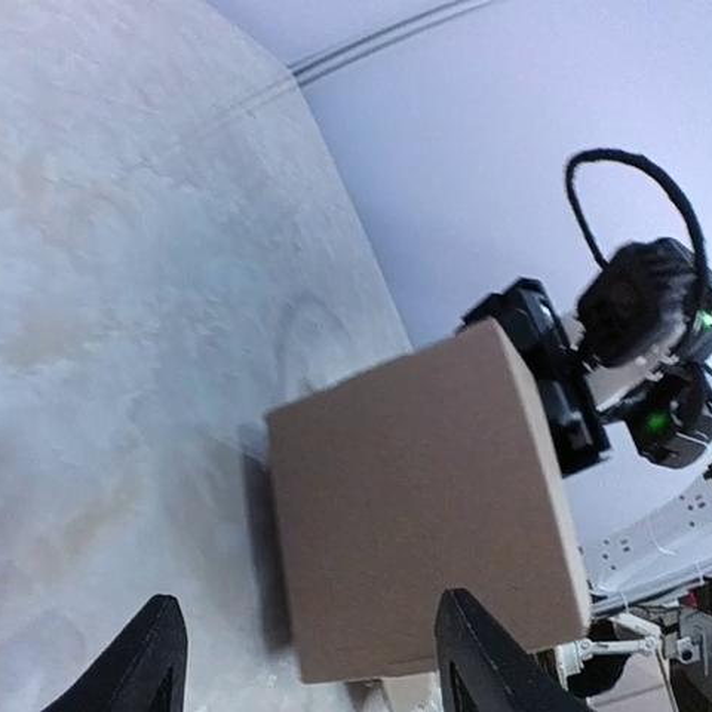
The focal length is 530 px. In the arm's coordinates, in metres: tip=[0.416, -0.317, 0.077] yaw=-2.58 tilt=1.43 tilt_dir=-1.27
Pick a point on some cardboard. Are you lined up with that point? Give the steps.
Cardboard: pixel (414, 470)
Where the gripper would land if it went straight down: (93, 642)
Error right in the picture ~ 0.060 m
Error up in the picture ~ 0.066 m
Picture right, in the arm's axes = (cos(yaw), sin(yaw)) = (cos(-2.58), sin(-2.58)) = (-0.846, -0.533)
Picture up, in the arm's axes = (-sin(yaw), cos(yaw)) = (0.533, -0.846)
Move = error right * picture right + error up * picture up = 0.060 * (-0.846, -0.533) + 0.066 * (0.533, -0.846) = (-0.016, -0.088) m
Goal = tip + move = (0.416, -0.317) + (-0.016, -0.088) = (0.400, -0.405) m
Distance to move = sqrt((-0.016)**2 + (-0.088)**2) = 0.089 m
Lined up (within 0.02 m)? 0.089 >= 0.02, so no
